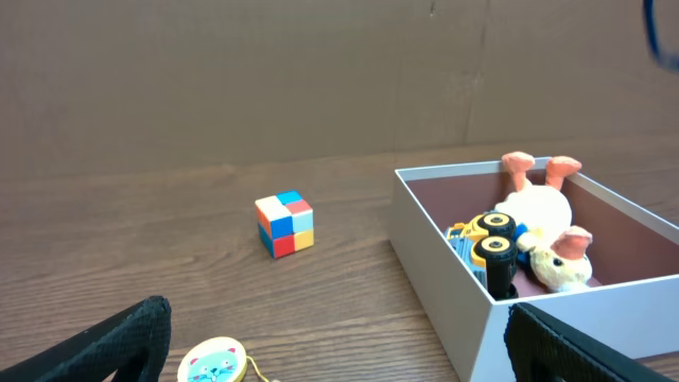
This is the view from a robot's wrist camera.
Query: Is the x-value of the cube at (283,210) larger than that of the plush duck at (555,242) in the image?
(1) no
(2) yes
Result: (1) no
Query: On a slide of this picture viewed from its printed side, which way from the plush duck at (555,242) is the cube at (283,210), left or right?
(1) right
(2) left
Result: (2) left
